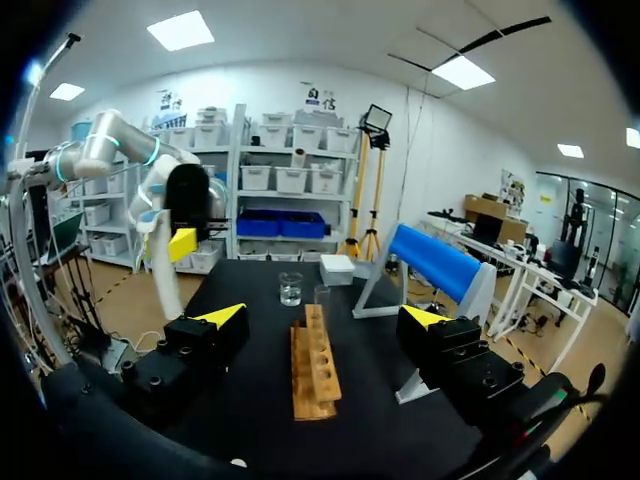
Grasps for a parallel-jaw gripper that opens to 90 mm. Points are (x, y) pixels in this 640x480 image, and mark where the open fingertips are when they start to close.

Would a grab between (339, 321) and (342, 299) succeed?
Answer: No

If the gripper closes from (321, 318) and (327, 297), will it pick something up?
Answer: Yes

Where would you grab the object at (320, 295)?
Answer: [[308, 307], [333, 304]]

